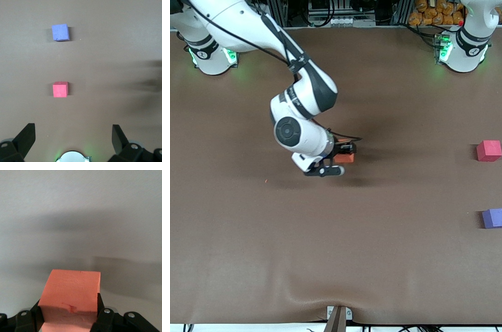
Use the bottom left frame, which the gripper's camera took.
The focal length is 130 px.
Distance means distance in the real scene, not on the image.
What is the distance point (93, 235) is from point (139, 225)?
71 mm

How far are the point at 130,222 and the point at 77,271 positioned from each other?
10.5 centimetres

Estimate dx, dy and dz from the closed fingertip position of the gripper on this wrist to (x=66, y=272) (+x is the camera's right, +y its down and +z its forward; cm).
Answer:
(-0.8, -3.1, 1.5)

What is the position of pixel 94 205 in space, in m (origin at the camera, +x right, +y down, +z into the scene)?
(0.021, -0.071, 0.200)

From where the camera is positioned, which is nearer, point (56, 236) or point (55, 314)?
point (55, 314)

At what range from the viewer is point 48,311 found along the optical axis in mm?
135

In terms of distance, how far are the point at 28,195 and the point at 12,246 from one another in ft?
0.397

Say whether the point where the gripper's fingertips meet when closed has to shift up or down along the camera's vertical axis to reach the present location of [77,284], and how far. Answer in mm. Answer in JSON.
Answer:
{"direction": "up", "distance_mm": 19}

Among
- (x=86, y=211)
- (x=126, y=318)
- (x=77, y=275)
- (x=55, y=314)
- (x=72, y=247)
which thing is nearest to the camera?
(x=126, y=318)

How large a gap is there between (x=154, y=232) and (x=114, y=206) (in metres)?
0.068

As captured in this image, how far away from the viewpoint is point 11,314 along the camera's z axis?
0.397 m

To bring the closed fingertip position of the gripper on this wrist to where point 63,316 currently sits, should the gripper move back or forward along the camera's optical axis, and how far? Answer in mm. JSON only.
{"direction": "back", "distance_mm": 29}

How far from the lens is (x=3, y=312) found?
40.8 centimetres

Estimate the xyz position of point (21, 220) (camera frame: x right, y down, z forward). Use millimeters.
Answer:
(-119, -60, 258)

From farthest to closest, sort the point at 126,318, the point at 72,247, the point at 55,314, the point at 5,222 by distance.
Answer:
the point at 5,222 → the point at 72,247 → the point at 55,314 → the point at 126,318

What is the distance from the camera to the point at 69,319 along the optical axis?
0.440ft

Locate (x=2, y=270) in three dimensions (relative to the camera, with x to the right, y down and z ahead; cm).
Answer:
(-20.1, 5.0, 33.0)

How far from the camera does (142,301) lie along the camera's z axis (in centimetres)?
23.3

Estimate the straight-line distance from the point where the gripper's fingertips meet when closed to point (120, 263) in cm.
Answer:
10.5

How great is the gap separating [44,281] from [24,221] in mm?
135

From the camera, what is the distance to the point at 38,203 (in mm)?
233

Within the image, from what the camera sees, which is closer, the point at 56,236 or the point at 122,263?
the point at 122,263

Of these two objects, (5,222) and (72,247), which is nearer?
(72,247)

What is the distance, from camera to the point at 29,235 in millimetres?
265

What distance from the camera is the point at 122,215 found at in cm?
19.3

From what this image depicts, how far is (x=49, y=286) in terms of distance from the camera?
0.158 m

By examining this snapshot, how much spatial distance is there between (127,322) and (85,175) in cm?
19.1
